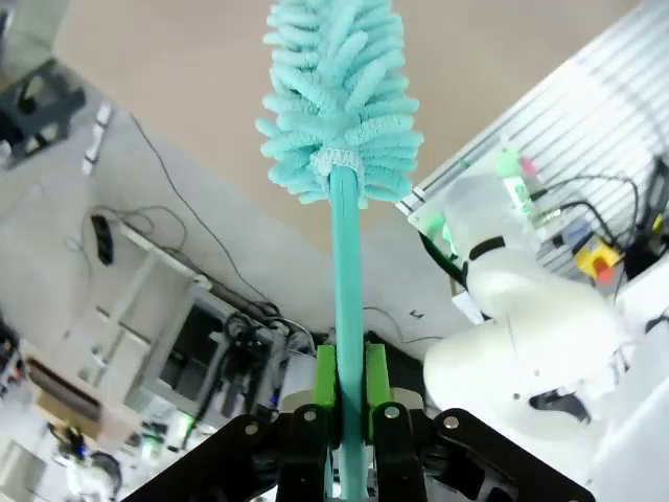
Next: depth of the spot at pixel (625, 278) minus depth of the spot at pixel (478, 296). Give it in m. Leave out the unit.
0.15
What's the depth of the spot at pixel (195, 206) in this frame (m)? Leave out the unit.
1.66
From where this photo was taken, how far away is the spot at pixel (75, 104) (m)? Leave out the unit.
1.31
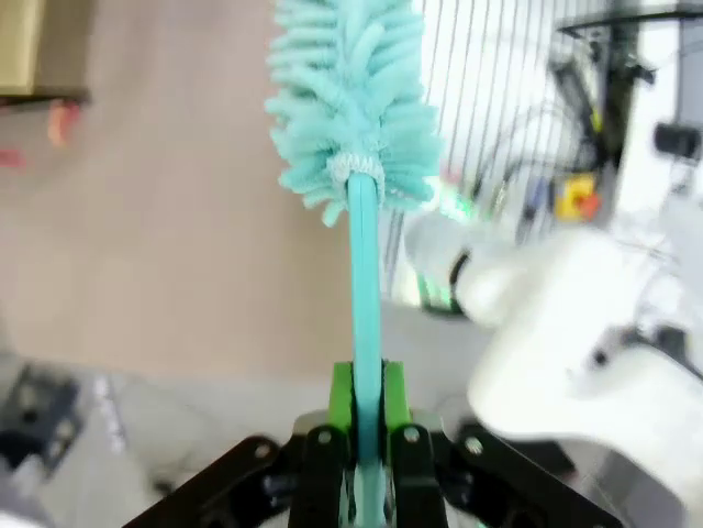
What's the depth of the spot at pixel (469, 19) in this frame (m)? Leave out the unit.
0.58
From where this photo was taken, how far away is the spot at pixel (263, 230) (m)? Leave out the unit.
0.52
